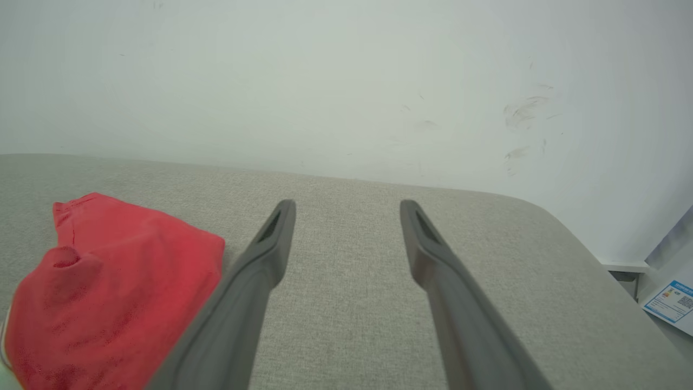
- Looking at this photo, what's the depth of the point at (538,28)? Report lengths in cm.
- 46.2 centimetres
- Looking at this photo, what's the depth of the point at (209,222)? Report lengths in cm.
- 31.9 centimetres
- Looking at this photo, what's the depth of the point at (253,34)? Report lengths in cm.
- 49.6 centimetres
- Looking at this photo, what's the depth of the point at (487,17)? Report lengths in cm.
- 46.0 centimetres
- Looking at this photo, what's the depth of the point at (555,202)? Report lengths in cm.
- 63.4 centimetres
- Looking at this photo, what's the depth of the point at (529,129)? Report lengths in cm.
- 55.2 centimetres
